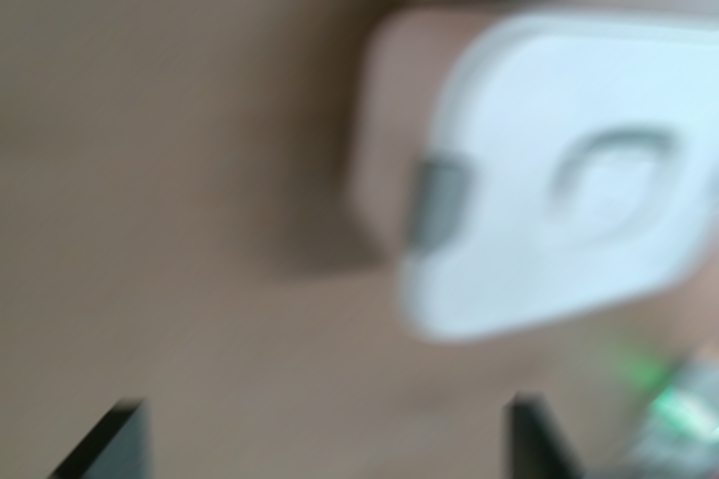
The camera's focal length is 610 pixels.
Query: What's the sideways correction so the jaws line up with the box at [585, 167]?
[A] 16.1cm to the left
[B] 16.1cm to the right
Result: B
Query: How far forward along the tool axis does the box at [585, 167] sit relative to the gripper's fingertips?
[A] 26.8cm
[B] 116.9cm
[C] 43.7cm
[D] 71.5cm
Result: A
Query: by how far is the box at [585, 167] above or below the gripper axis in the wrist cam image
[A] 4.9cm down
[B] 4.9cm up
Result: B
